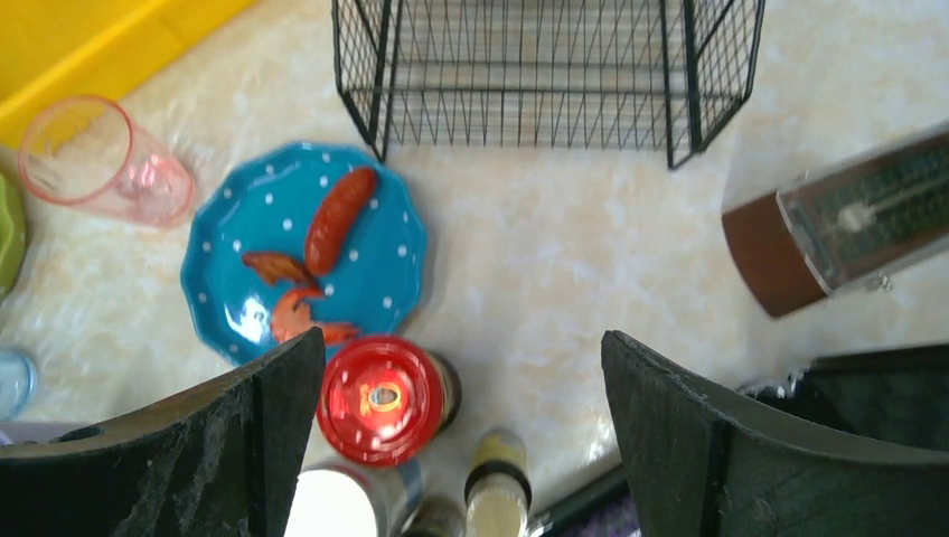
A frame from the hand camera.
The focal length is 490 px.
Should the gripper move to the right or to the left in order to pull away from the blue plate located at (255, 217)?
Answer: Right.
The blue plate located at (255, 217) is the target. Does the red-lidded jar need to go farther from the camera or closer to it to reach it? Answer with one word.
Answer: Farther.
Which side of the frame must the red-lidded jar be shifted toward so it is in line with the gripper?
Answer: Right.
